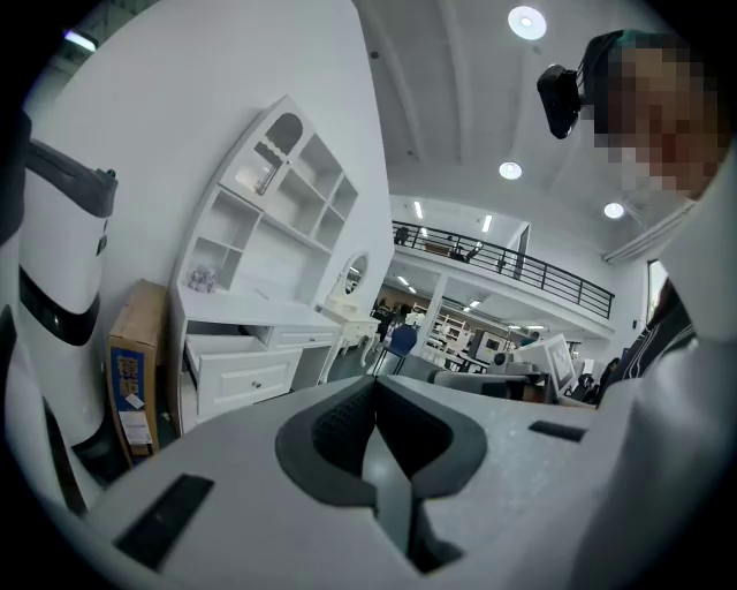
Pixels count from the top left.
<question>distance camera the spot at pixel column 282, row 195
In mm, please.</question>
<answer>The spot at pixel column 282, row 195 sits about 1112 mm away.</answer>
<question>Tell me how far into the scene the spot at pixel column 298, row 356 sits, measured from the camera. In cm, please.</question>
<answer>About 66.3 cm from the camera.</answer>
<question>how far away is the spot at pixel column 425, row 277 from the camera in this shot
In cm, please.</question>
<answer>I'd say 516.0 cm.</answer>
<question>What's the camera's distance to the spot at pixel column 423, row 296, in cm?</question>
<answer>That's 577.9 cm.</answer>
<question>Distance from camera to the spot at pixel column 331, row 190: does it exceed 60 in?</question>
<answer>no</answer>
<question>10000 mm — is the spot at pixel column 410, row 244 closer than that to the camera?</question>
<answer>yes</answer>
